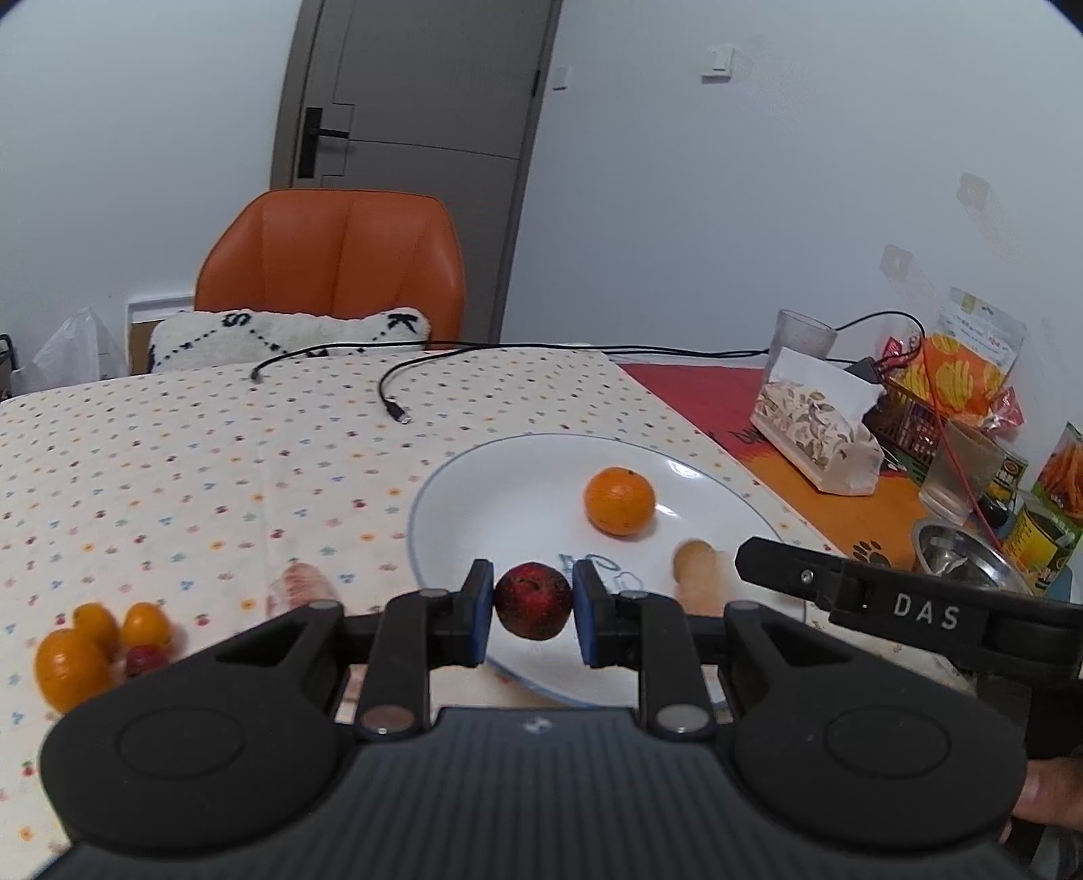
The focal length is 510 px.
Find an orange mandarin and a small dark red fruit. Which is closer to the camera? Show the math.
Orange mandarin: pixel (620, 501), depth ≈ 28.8 cm
Small dark red fruit: pixel (533, 600), depth ≈ 13.2 cm
Compare the depths: 13.2 < 28.8
Closer to the camera: small dark red fruit
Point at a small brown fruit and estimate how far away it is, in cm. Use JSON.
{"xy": [694, 560], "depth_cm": 26.1}
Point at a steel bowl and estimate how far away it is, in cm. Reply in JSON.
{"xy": [962, 556], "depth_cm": 28.9}
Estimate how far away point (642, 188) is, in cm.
116.0
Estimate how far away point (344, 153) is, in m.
1.306
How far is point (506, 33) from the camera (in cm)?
129.0
